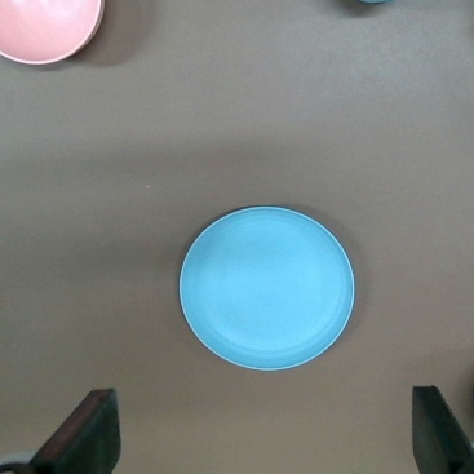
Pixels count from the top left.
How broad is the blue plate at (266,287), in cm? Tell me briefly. I'd put it at 20.4 cm.
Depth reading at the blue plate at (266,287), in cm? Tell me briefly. 59.4 cm or so.
